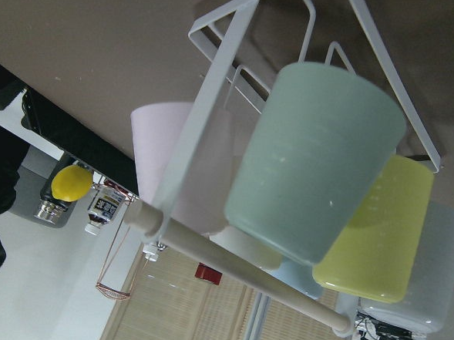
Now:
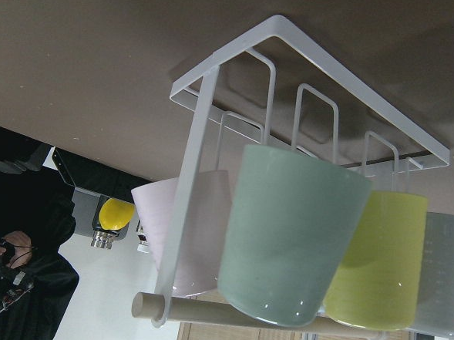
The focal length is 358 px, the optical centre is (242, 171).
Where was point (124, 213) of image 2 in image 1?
[81, 184]
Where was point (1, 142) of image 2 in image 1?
out of view
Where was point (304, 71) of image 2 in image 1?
[335, 32]
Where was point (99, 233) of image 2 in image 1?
[46, 203]
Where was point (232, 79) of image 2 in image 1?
[259, 27]
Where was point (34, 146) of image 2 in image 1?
[5, 81]
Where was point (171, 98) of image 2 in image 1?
[190, 35]
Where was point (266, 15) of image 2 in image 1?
out of view
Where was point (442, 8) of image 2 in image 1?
out of view
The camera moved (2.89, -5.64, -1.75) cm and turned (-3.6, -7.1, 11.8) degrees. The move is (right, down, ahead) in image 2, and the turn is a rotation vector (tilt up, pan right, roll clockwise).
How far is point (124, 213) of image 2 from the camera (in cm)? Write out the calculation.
In image 1: (81, 184)
Lens distortion: small
Corrected for the turn = (81, 184) rotated by (3.6, 7.1, -11.8) degrees = (135, 188)
Disparity in y = 188 − 213 = -25 px
Pixels from centre = 188 − 171 = 17 px
Depth = (focal length × move down − pixels from centre × move ahead) ÷ disparity = (358 × (-5.64) − 17 × (-1.75)) ÷ (-25) = (-2019.12 − (-29.75)) ÷ (-25) = -1989.37 ÷ (-25) = 79.6 cm
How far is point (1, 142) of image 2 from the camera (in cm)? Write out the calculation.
In image 1: out of view, so can't triangulate
Depth by eye ≈ 53.6 cm
